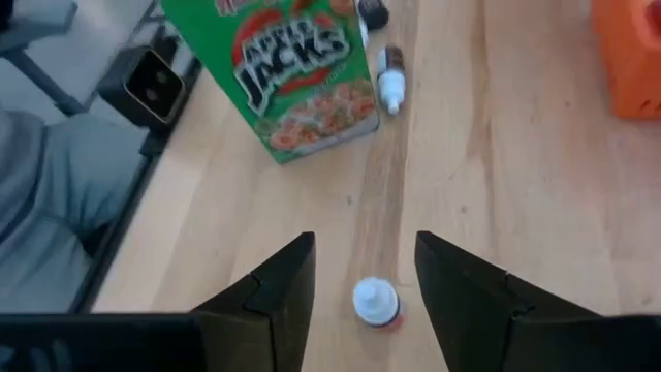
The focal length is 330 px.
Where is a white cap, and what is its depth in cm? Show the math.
Pixel: (376, 303)
Opposite edges: (375, 276), (378, 327)
Size in the image = √((378 - 375)² + (327 - 276)²) = 51 px
Actual size ≈ 2.0 cm
Depth = focal length × actual size / size in the image = 330 × 2.0 / 51 = 12.9 cm
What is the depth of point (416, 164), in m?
0.20
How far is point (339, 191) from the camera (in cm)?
20.3
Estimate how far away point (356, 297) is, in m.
0.13
